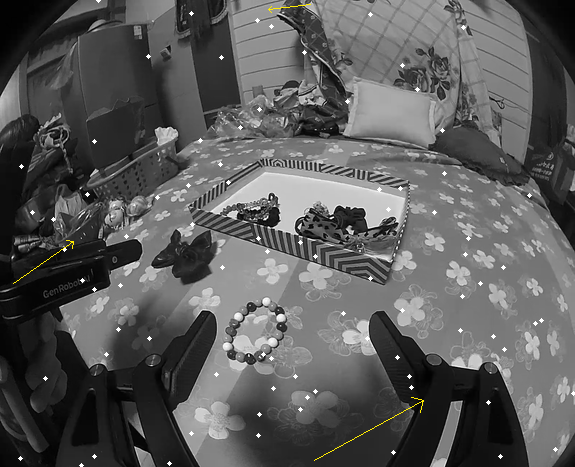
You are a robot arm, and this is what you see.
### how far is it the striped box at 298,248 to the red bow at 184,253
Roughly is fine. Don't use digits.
one hundred fifty-seven millimetres

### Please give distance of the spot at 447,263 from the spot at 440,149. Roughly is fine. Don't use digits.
six hundred fifty-six millimetres

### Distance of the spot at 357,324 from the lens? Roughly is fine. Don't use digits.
two hundred five millimetres

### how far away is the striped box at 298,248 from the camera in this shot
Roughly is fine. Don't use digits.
two hundred sixty-eight millimetres

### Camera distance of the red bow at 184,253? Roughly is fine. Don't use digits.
two hundred eighty-four millimetres

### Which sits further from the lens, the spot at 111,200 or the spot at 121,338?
the spot at 111,200

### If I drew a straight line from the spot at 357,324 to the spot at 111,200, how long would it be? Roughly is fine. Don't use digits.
five hundred ninety-nine millimetres

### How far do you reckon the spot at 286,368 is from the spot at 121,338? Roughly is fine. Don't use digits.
two hundred eleven millimetres

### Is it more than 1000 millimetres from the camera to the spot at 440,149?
no

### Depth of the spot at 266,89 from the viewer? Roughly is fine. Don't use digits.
one thousand thirty-five millimetres

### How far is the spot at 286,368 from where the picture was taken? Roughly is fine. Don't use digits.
one hundred eighty millimetres

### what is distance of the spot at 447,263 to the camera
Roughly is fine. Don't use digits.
two hundred forty-four millimetres

